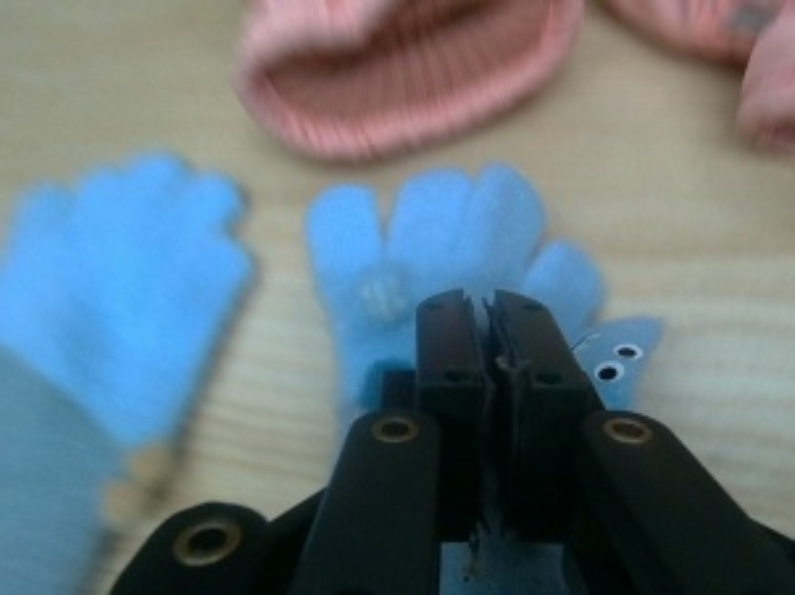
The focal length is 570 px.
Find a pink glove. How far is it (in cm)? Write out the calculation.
Position in the image: (372, 75)
Endpoints: (235, 80), (543, 80)
Span in the image = 543 - 235 = 308 px
Actual span ≈ 8.7 cm
Distance = focal length × actual span / span in the image = 570 × 8.7 / 308 = 16.1 cm
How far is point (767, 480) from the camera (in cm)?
12.0
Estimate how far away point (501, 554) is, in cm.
8.5
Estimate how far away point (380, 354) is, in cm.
12.2
